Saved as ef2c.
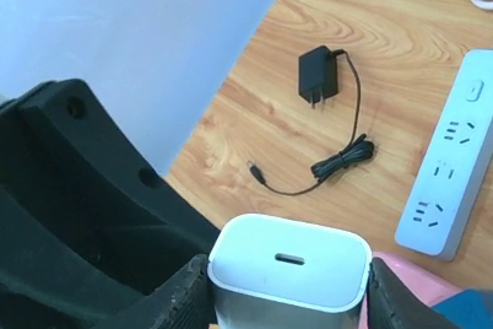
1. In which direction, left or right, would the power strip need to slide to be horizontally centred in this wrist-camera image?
left
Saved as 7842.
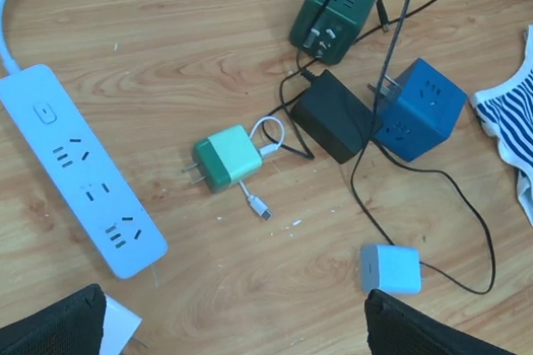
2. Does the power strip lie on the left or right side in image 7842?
left
